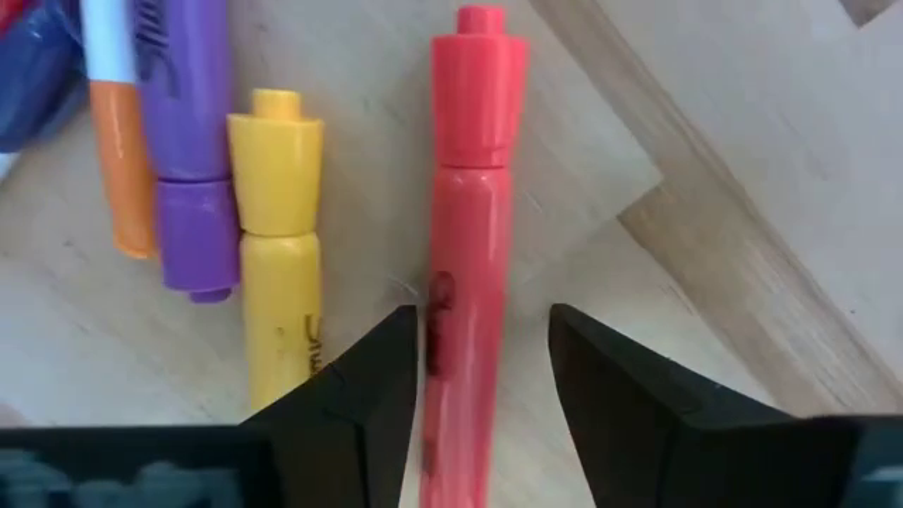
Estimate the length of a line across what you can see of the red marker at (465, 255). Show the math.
Physical size ≈ 1.6 cm
Endpoints: (431, 255), (509, 257)
Apparent size = √((509 - 431)² + (257 - 255)²) = 78 px
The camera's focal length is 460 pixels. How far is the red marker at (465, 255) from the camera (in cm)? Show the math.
Depth = focal length × physical size / apparent size = 460 × 1.6 / 78 = 9.4 cm
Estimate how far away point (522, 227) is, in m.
0.109
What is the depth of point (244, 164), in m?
0.092
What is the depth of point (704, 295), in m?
0.112
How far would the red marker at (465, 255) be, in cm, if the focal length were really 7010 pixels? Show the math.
Depth = focal length × physical size / apparent size = 7010 × 1.6 / 78 = 143.8 cm
